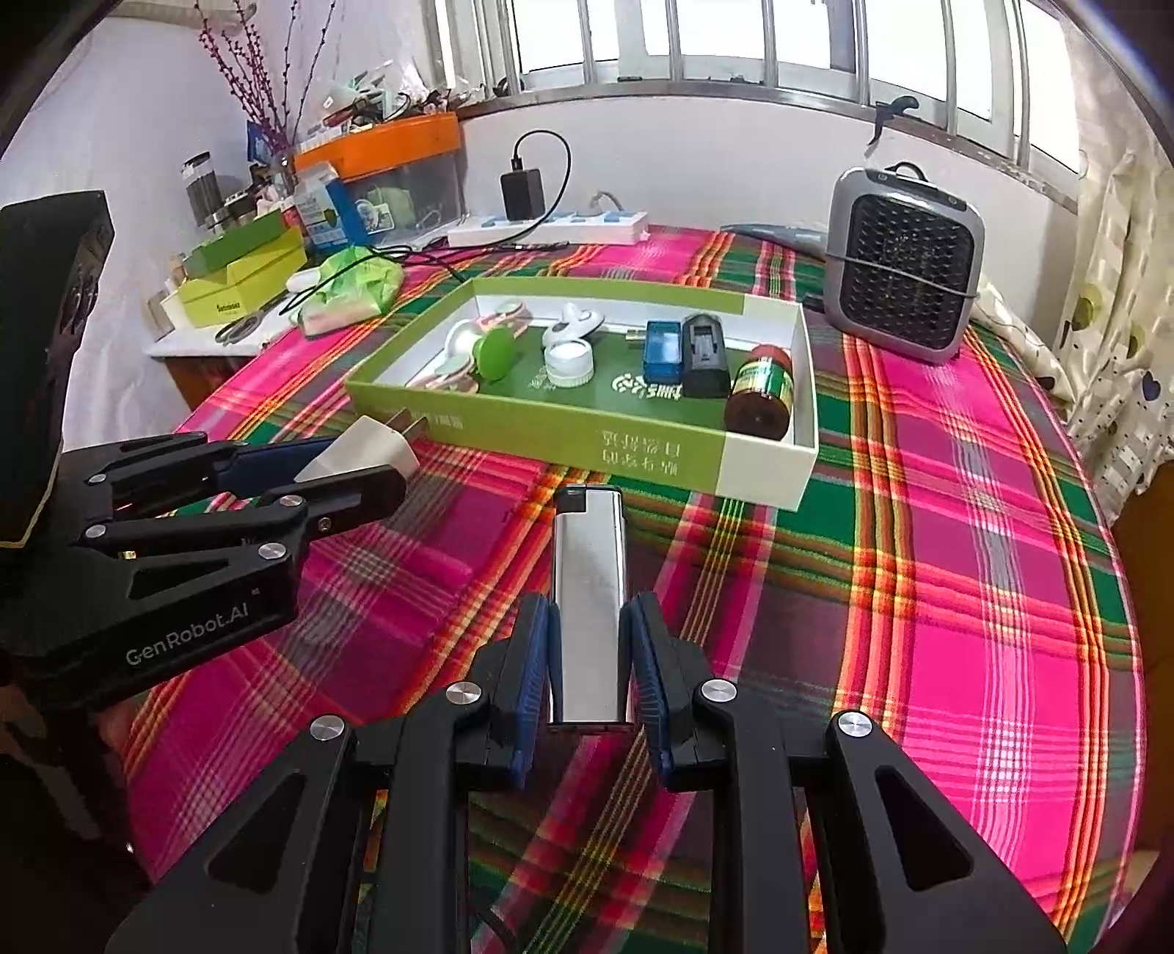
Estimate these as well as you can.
### Does the white rounded gadget at <572, 359> have a width larger than 4.4 cm?
A. No B. Yes
A

### Work out how far the blue USB stick is from the camera's viewpoint.
A. 59.3 cm B. 38.5 cm C. 25.0 cm D. 91.3 cm
C

### Tell me the distance between the camera and the white rounded gadget at <572, 359>.
A. 24.2 cm B. 34.7 cm
A

### what is distance of the silver lighter to the camera
A. 44.9 cm B. 12.4 cm C. 23.6 cm
B

